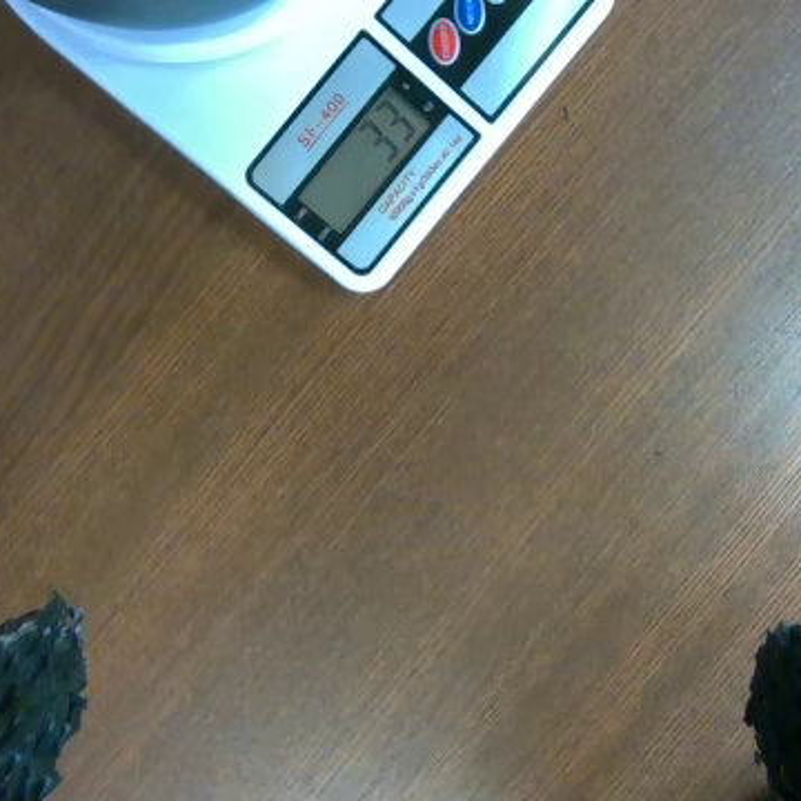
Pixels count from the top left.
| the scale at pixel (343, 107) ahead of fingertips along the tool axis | 0.205 meters |
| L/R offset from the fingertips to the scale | left 0.031 meters |
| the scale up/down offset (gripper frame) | up 0.053 meters |
